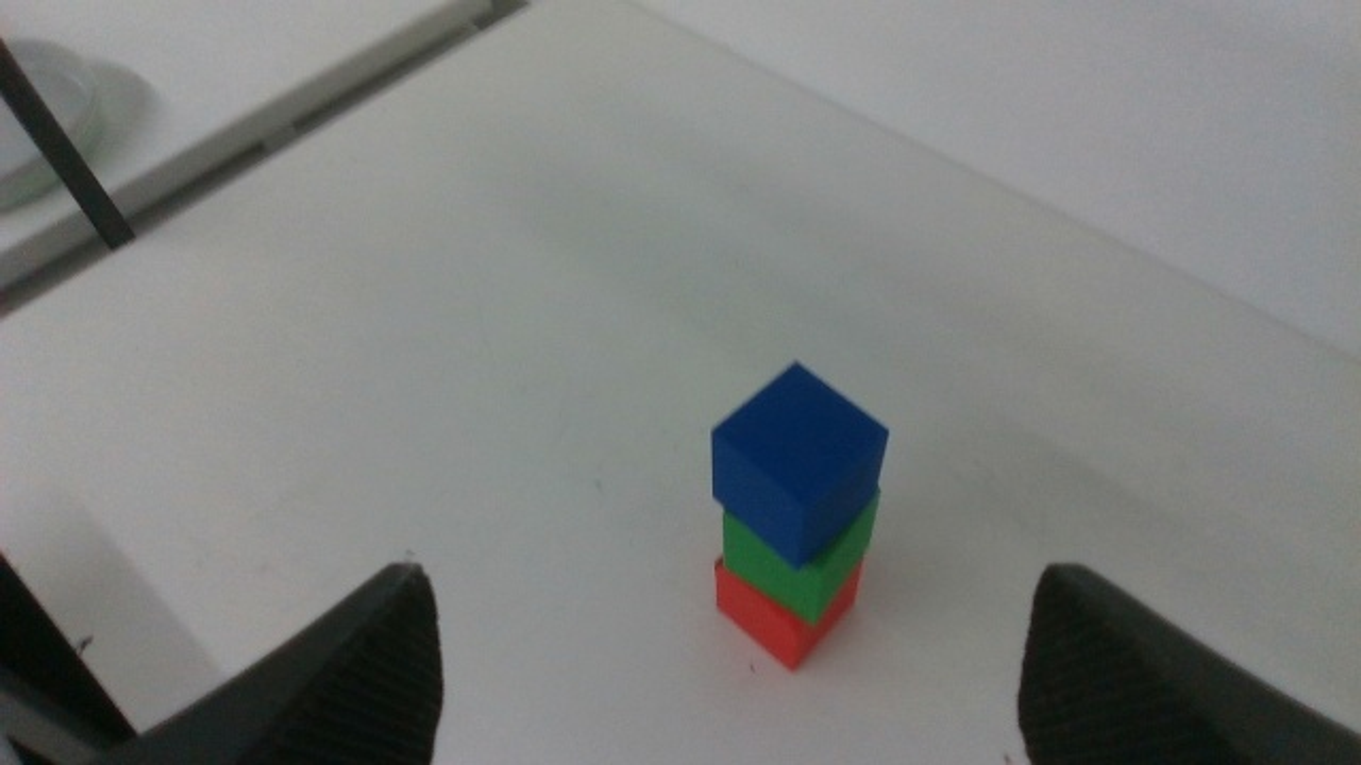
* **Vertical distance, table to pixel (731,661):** 0.0 inches.
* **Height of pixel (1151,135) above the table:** 3.2 inches.
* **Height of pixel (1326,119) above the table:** 5.3 inches.
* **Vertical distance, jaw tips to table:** 13.6 inches.
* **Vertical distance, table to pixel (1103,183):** 1.5 inches.
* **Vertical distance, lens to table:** 18.1 inches.
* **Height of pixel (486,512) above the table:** 0.0 inches.
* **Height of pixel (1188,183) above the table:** 2.5 inches.
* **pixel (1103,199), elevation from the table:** 1.1 inches.
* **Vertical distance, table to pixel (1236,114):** 4.6 inches.
